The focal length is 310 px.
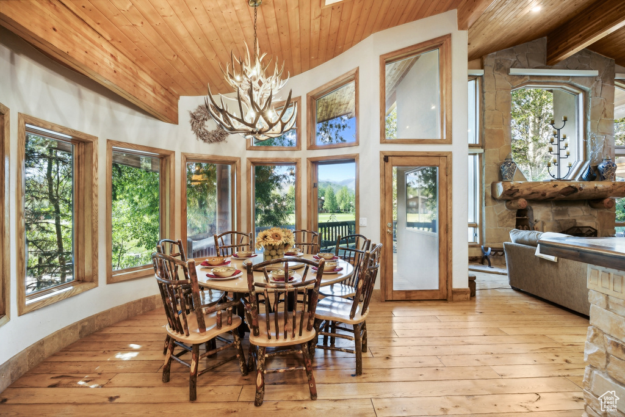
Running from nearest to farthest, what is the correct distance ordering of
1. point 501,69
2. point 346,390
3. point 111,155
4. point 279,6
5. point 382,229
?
1. point 346,390
2. point 279,6
3. point 111,155
4. point 382,229
5. point 501,69

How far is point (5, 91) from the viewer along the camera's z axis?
2.22m

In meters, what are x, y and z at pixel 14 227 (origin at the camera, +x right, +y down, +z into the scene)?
(-2.26, 0.14, 2.32)

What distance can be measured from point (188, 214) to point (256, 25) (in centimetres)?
258

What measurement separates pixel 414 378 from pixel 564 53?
7.74 metres

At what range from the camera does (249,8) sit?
8.95ft

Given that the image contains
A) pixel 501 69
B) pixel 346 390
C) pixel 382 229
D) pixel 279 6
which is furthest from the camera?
pixel 501 69

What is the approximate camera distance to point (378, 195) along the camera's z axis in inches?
160

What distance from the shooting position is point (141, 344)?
2842mm

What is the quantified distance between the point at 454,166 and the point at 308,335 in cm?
313

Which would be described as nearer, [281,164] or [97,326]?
[97,326]

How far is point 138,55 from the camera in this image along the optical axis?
303 centimetres

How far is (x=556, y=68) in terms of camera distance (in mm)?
7102

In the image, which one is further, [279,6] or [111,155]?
[111,155]

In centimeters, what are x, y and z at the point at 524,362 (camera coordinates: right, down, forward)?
(171, 125, 247)

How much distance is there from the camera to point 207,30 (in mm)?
2893

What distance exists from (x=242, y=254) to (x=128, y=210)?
1685 millimetres

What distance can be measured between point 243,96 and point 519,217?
269 inches

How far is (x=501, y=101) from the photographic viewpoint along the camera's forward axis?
683cm

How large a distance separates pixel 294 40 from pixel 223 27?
0.94 metres

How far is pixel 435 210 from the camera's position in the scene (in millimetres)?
4137

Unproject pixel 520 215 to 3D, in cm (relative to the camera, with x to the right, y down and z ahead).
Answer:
(474, 15, 700)

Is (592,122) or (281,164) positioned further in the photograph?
(592,122)
